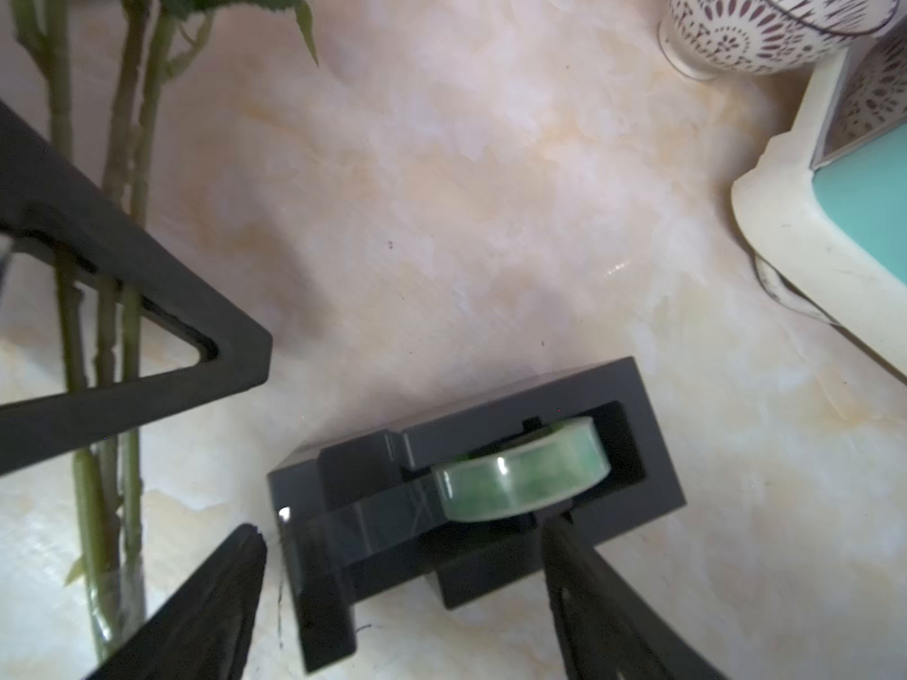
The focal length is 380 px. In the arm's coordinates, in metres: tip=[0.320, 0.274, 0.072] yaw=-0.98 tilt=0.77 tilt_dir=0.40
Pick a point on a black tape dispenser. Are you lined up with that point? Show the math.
Black tape dispenser: at (473, 517)
Going straight down, the gripper lands at: (401, 540)
Error right in the picture ≈ 0.018 m
Error up in the picture ≈ 0.006 m
Picture right, in the arm's axes = (cos(yaw), sin(yaw)) = (cos(-0.98), sin(-0.98)) = (0.557, -0.830)
Picture up, in the arm's axes = (-sin(yaw), cos(yaw)) = (0.830, 0.557)
Move = error right × picture right + error up × picture up = 0.018 × (0.557, -0.830) + 0.006 × (0.830, 0.557) = (0.015, -0.012) m
New position = tip + move = (0.320, 0.274) + (0.015, -0.012) = (0.335, 0.262) m
Length of the move = √(0.015² + (-0.012)²) = 0.019 m
Lined up (within 0.02 m)? 0.019 < 0.02, so yes
